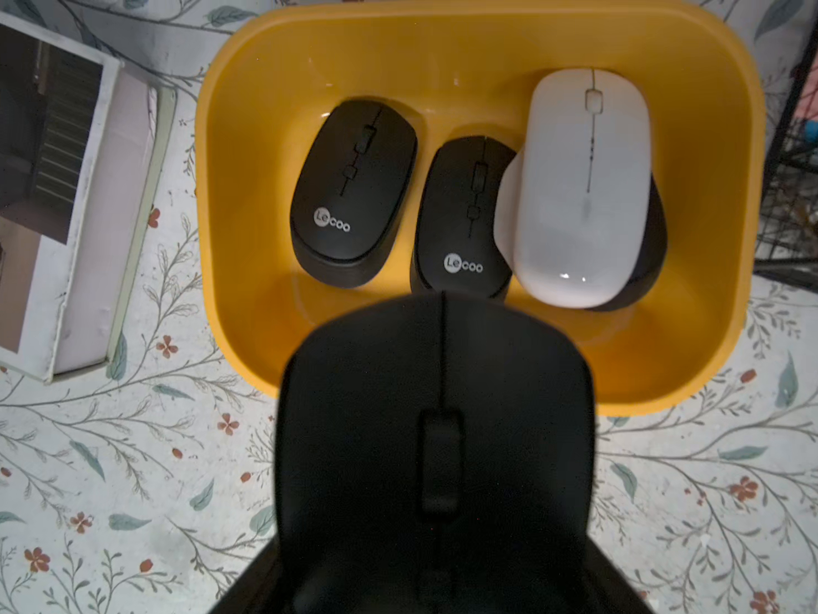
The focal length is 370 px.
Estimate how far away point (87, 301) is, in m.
0.220
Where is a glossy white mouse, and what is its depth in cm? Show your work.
Position in the image: (581, 190)
Endpoints: (521, 173), (648, 205)
Size in pixels = √((648 − 521)² + (205 − 173)²) = 131 px
True size ≈ 5.8 cm
Distance from the camera = focal length × true size / size in pixels = 370 × 5.8 / 131 = 16.4 cm
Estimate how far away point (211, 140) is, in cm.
16.8
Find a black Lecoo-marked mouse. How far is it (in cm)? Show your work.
Position in the image: (352, 196)
Endpoints: (298, 178), (401, 206)
Size in pixels = √((401 − 298)² + (206 − 178)²) = 107 px
True size ≈ 5.8 cm
Distance from the camera = focal length × true size / size in pixels = 370 × 5.8 / 107 = 20.1 cm
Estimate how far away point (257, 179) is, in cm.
19.8
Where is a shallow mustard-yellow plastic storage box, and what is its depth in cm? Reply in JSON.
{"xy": [673, 370], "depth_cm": 18.7}
